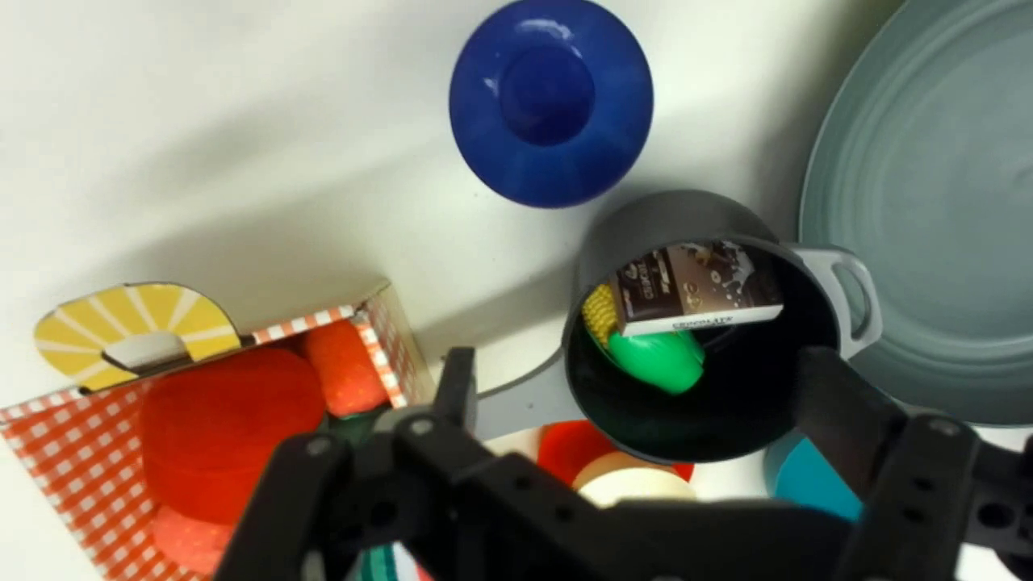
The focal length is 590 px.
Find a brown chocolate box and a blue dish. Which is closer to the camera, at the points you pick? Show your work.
Brown chocolate box: pixel (698, 286), depth ~ 27.4 cm
Blue dish: pixel (551, 102), depth ~ 22.1 cm
Depths: 22.1 < 27.4
Closer: blue dish
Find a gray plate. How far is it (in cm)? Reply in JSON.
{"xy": [944, 225], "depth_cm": 31.1}
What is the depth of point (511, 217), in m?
0.32
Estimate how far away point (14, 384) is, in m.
0.37
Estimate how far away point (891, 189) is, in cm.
30.5
